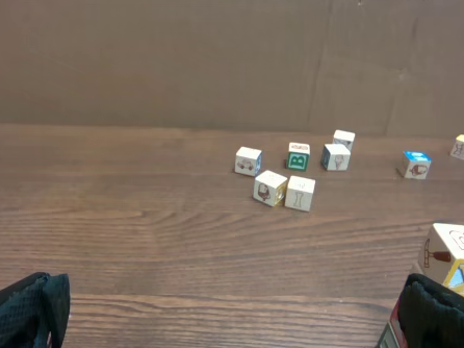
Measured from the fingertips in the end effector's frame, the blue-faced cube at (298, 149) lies 4 inches right, 4 inches down and 15 inches forward.
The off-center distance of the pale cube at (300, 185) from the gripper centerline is 4 inches right.
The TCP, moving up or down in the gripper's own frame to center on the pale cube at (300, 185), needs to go 5 inches down.
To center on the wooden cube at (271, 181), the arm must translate right.
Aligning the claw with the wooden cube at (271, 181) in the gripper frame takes 2 inches right and 5 inches down.
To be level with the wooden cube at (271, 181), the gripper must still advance 12 inches.
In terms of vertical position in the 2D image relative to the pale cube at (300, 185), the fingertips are further down.
